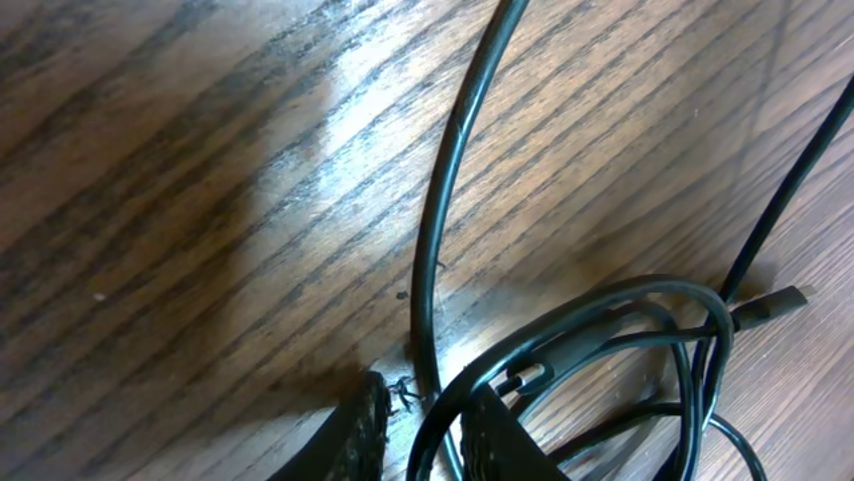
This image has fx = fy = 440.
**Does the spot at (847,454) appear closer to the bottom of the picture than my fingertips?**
yes

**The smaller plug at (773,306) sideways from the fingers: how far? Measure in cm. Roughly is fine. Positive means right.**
+13

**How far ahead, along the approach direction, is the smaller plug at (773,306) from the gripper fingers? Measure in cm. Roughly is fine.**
6

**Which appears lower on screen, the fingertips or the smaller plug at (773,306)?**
the fingertips

